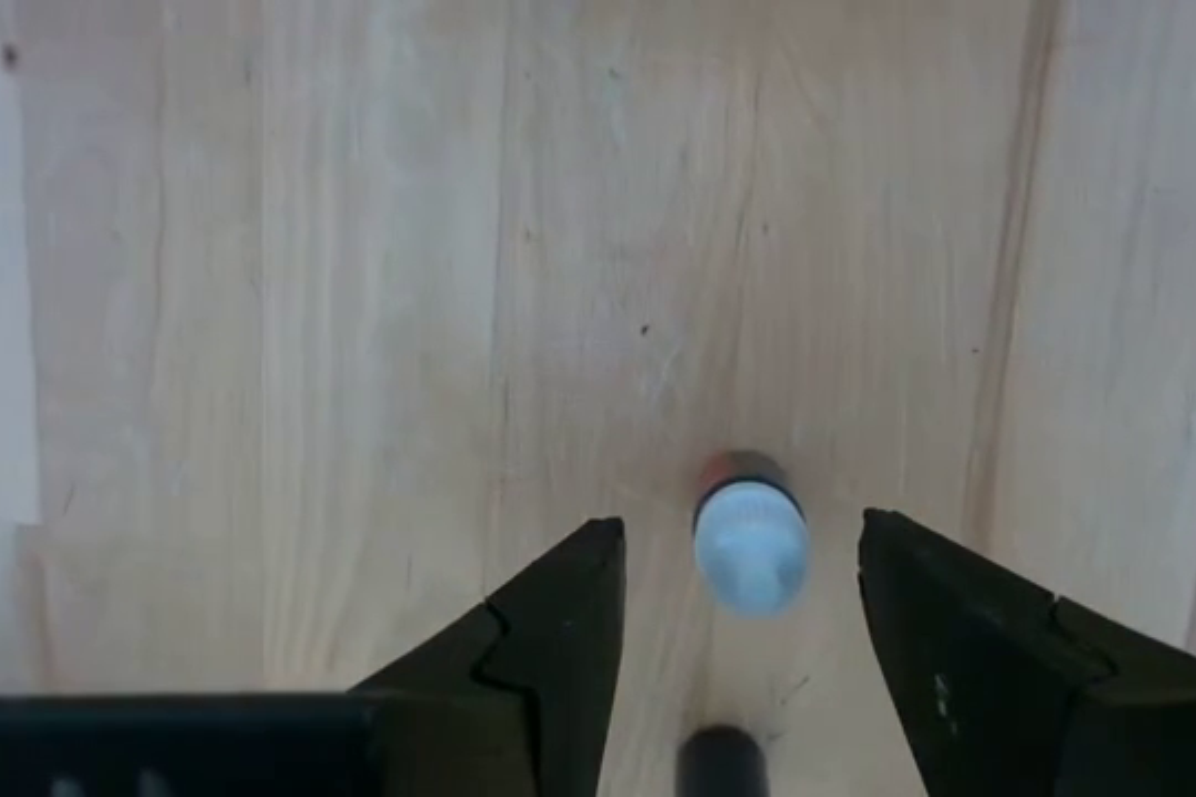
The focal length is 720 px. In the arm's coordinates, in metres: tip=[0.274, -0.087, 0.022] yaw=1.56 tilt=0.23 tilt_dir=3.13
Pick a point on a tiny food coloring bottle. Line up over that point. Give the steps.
Tiny food coloring bottle: at (747, 543)
Going straight down, the gripper lands at: (736, 531)
Offset right in the picture ≈ 0.002 m
Offset up in the picture ≈ -0.001 m
Picture right, in the arm's axes = (cos(yaw), sin(yaw)) = (cos(1.56), sin(1.56)) = (0.011, 1.000)
Picture up, in the arm's axes = (-sin(yaw), cos(yaw)) = (-1.000, 0.011)
Move = offset right * picture right + offset up * picture up = 0.002 * (0.011, 1.000) + (-0.001) * (-1.000, 0.011) = (0.001, 0.002) m
Target = tip + move = (0.274, -0.087) + (0.001, 0.002) = (0.275, -0.085) m
Distance to move = sqrt(0.001^2 + 0.002^2) = 0.002 m
Lined up before the move (within 0.02 m)? 0.002 < 0.02, so yes
